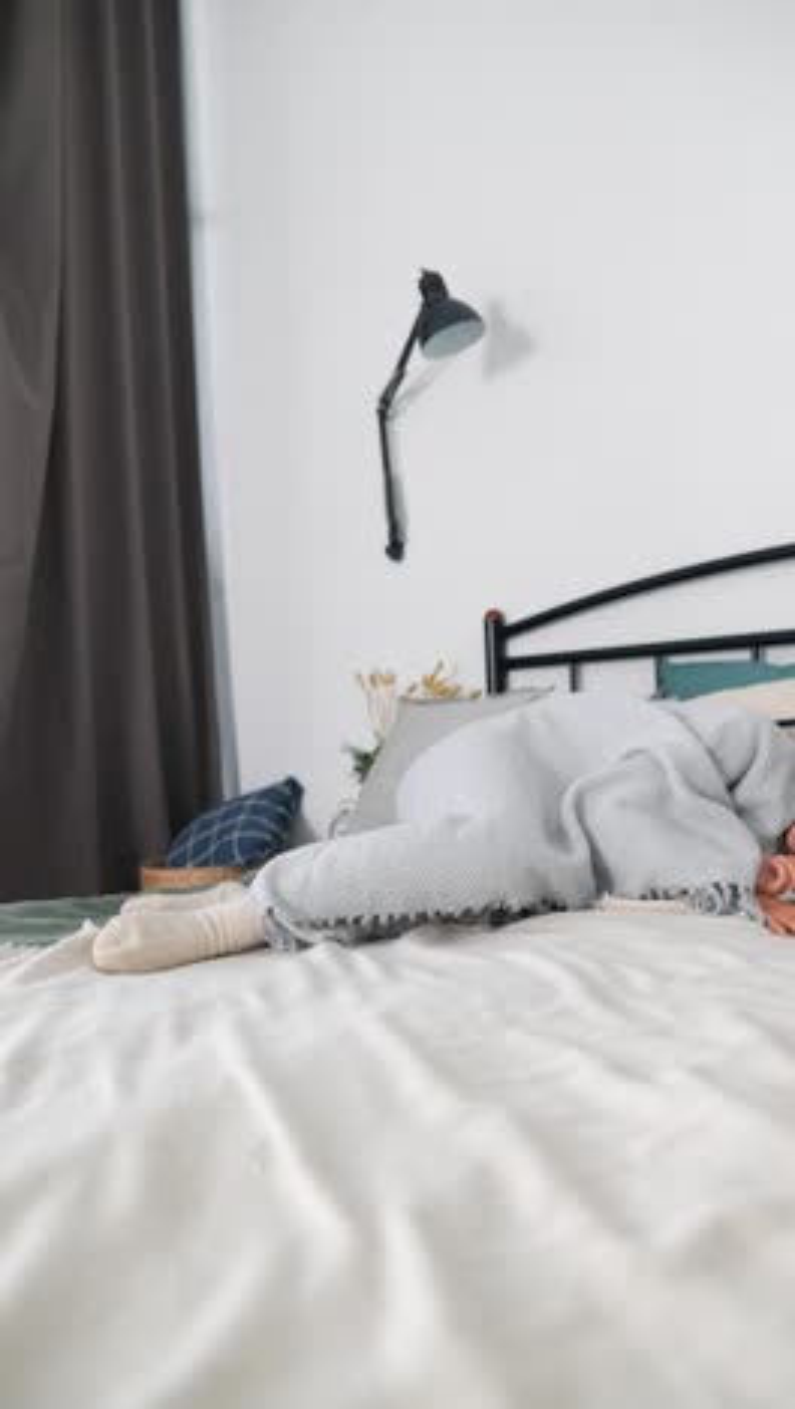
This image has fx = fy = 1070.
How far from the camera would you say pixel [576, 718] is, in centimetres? Approximately 163.9 cm.
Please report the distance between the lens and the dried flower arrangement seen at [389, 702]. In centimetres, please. Approximately 249.6 cm.
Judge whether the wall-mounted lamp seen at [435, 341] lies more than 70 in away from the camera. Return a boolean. True
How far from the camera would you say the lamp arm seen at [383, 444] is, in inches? Approximately 102.2 in.
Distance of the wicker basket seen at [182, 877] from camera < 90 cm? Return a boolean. False
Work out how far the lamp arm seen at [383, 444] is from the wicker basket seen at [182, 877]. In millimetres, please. Approximately 1128 mm.
